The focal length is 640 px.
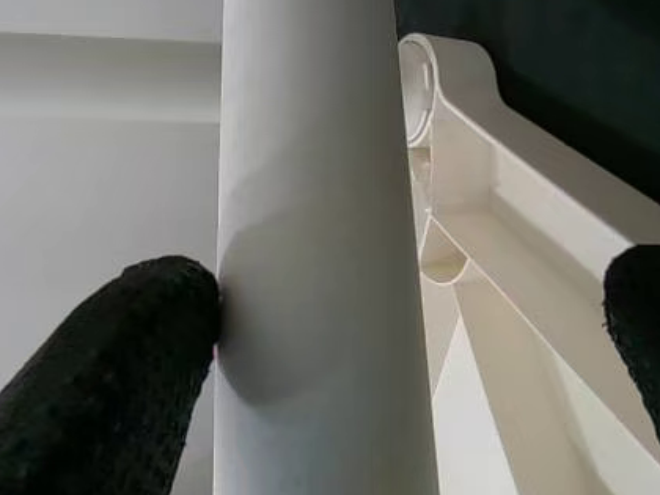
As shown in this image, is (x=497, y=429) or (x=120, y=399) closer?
(x=120, y=399)

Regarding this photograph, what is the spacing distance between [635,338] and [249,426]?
5.5 cm

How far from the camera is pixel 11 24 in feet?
1.770

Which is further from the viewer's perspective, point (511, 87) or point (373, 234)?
point (511, 87)

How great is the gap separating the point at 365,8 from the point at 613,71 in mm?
126

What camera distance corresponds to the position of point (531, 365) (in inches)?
11.73

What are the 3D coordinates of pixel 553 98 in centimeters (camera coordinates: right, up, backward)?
(8.6, 5.7, -23.7)

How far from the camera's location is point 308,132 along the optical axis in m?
0.103

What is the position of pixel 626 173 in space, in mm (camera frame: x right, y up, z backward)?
(100, 25, -209)

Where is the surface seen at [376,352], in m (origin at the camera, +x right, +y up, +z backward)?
(0.007, -0.015, -0.092)

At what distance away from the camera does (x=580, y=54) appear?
0.721 feet

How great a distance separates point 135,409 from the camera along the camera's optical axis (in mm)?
73

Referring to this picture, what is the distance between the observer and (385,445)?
0.291 feet

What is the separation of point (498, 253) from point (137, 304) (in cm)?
20.7

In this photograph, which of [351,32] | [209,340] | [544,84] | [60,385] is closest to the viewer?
[60,385]

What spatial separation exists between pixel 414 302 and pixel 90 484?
5.4 centimetres

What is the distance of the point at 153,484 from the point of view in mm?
77

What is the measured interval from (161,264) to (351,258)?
0.027m

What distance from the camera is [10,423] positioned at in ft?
0.213

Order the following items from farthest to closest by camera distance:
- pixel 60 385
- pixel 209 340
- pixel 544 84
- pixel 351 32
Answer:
1. pixel 544 84
2. pixel 351 32
3. pixel 209 340
4. pixel 60 385

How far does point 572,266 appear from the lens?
0.812 feet

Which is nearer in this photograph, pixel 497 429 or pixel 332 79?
pixel 332 79

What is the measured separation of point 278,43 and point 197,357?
0.056m
